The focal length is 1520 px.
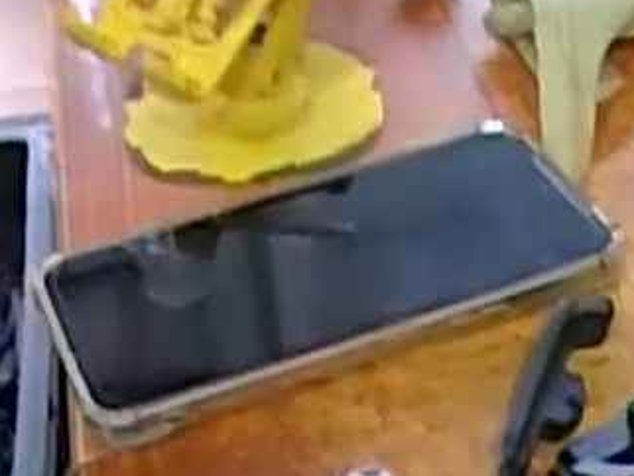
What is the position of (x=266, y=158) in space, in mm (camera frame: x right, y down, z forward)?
(-17, -28, 526)

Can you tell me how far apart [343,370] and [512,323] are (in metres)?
0.053

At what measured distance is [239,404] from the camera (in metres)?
0.427

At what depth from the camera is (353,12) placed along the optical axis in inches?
25.82

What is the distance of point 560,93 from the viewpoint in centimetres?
51.2

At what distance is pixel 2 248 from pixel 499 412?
0.695 meters

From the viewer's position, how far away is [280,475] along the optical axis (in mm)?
413

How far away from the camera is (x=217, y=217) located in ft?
1.674

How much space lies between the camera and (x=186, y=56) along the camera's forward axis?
20.07 inches

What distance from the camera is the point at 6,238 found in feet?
3.478

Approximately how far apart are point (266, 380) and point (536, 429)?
77 millimetres

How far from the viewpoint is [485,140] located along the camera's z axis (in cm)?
49.6

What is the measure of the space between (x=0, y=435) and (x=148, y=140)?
402 millimetres

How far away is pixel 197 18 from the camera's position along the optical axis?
506mm

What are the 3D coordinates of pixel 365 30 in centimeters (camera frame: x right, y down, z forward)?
(2.1, -8.9, 65.4)

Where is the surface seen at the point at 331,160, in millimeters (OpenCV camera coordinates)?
(5, -27, 527)

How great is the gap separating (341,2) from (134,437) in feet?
0.959
